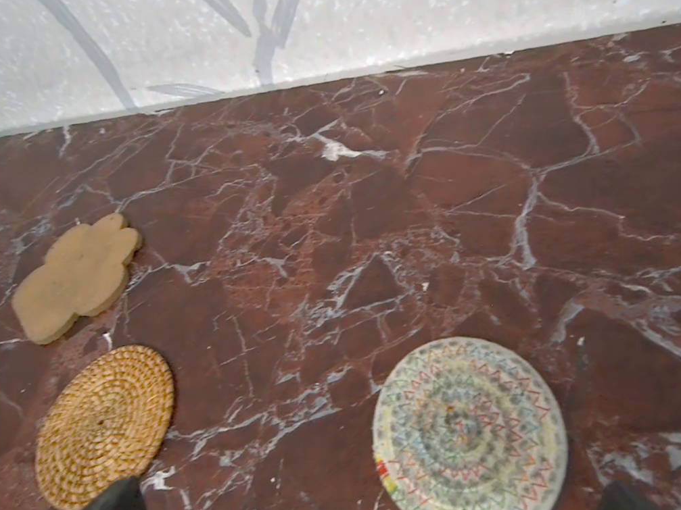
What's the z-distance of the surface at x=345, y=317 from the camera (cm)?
32.6

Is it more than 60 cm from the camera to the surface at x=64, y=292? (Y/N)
N.

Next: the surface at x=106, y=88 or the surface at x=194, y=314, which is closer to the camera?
surface at x=194, y=314

